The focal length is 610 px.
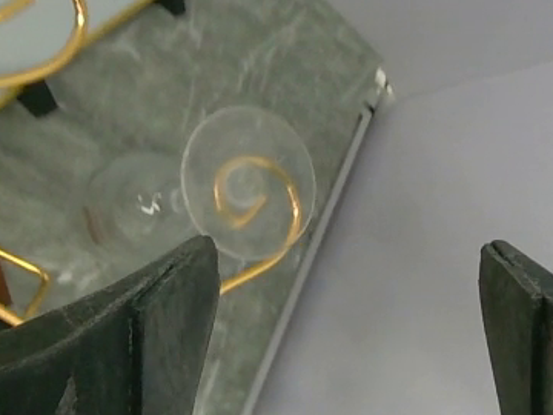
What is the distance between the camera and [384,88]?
729mm

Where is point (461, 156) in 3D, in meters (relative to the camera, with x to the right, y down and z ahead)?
(0.188, -0.052, 0.593)

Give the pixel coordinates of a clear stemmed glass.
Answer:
[246, 174]

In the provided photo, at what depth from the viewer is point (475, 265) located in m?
0.507

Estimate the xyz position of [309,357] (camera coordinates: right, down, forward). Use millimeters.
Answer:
(34, 147, 605)

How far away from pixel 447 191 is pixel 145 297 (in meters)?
0.505

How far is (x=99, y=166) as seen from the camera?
1.690 feet

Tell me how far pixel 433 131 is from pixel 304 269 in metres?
0.206

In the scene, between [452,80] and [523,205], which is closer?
[523,205]

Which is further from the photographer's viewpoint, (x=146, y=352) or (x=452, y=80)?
(x=452, y=80)

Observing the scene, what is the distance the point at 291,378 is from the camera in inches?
23.93

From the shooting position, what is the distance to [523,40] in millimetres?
562

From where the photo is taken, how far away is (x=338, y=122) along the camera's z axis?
0.668m

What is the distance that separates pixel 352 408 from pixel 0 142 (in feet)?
1.157

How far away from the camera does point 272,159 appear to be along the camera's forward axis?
11.38 inches

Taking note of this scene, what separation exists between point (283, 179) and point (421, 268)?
0.303m

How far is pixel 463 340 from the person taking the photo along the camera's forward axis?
0.479 meters
